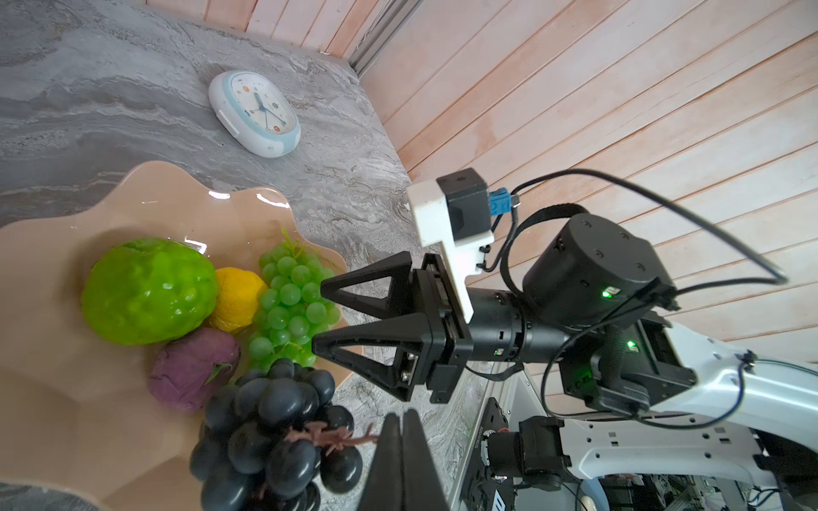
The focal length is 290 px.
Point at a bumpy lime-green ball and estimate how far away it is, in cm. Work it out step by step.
Pixel: (151, 286)
Opposite edges: (139, 239), (157, 341)
Apparent size = sqrt((157 - 139)**2 + (341 - 239)**2) = 104 px
Real size ~ 6.6 cm
Depth = focal length * real size / apparent size = 290 * 6.6 / 104 = 18.4 cm
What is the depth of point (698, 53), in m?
0.457
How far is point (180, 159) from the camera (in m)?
0.302
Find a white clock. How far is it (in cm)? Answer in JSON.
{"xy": [254, 110], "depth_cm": 34.9}
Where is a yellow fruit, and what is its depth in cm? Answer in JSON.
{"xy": [243, 284], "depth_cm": 25.1}
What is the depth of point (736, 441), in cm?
31.3
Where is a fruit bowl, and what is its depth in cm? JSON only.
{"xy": [92, 439], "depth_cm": 17.0}
